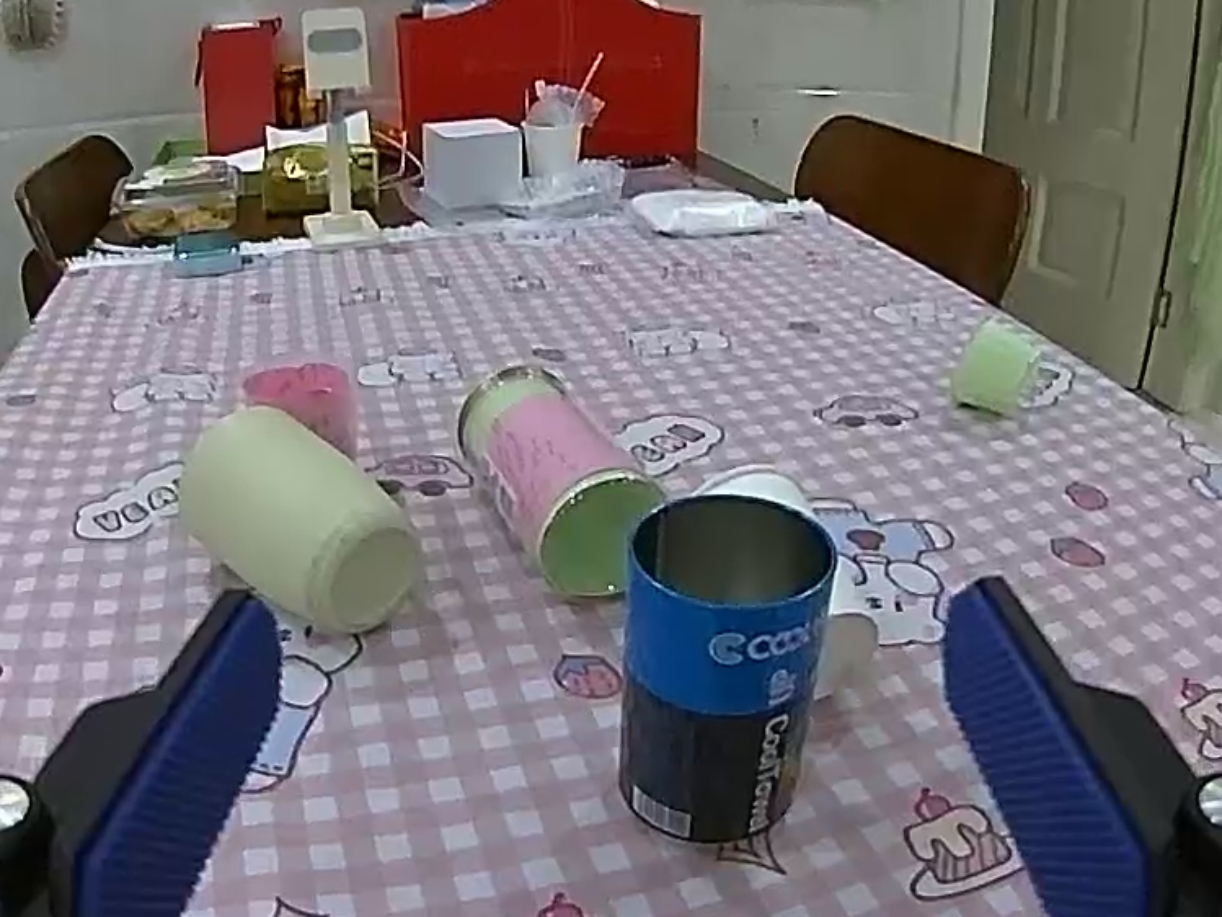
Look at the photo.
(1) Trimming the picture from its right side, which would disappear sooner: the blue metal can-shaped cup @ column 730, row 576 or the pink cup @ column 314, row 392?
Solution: The blue metal can-shaped cup.
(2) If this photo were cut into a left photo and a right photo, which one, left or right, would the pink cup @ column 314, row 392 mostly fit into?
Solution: Left.
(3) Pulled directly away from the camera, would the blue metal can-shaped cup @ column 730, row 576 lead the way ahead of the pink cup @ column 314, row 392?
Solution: No.
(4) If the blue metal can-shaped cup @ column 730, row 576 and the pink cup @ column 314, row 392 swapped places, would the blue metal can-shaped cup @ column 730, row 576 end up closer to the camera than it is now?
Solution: No.
